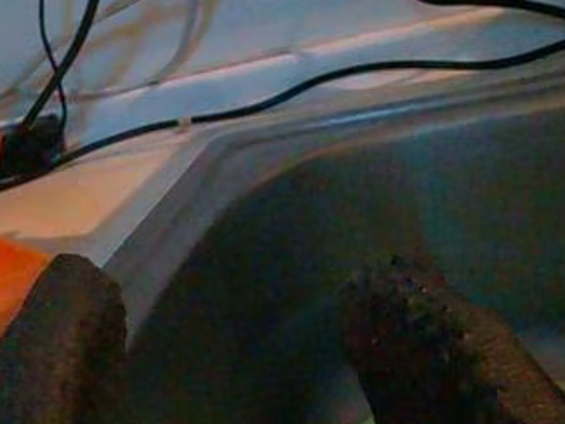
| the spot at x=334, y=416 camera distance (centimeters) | 40.3 |
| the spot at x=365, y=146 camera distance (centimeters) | 41.8 |
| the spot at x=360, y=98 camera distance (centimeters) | 47.7 |
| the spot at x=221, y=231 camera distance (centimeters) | 35.5 |
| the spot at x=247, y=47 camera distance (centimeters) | 51.9 |
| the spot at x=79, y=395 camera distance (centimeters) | 7.0 |
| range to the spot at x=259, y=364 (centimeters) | 36.0 |
